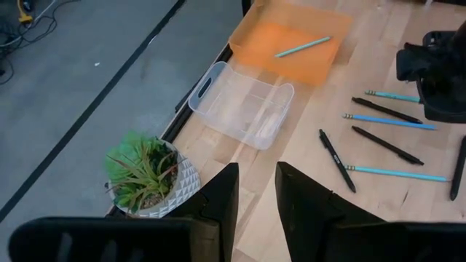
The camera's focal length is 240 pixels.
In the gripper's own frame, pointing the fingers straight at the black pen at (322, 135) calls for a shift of 17.6 cm right and 12.2 cm down.
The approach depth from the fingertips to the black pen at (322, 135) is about 37.7 cm.
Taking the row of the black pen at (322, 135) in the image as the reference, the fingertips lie below it.
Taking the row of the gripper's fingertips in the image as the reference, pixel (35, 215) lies below it.
